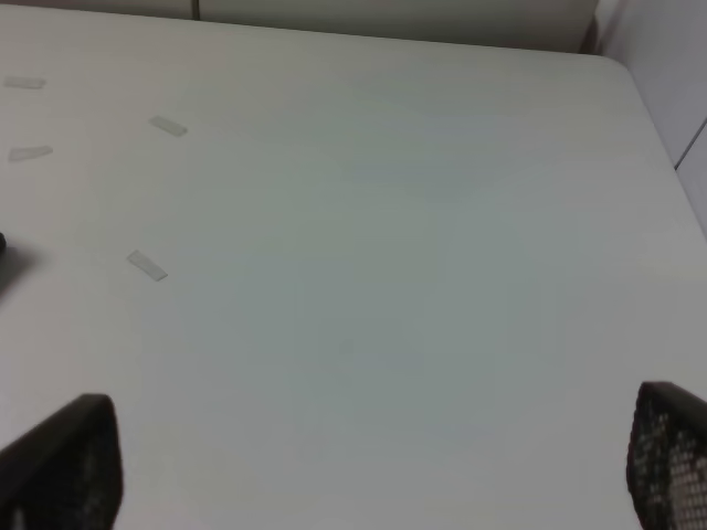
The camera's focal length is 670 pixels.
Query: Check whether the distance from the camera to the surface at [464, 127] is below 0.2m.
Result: No
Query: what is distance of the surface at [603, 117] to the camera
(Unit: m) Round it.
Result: About 0.63m.
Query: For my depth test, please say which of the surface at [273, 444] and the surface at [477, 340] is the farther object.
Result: Farther: the surface at [477, 340]
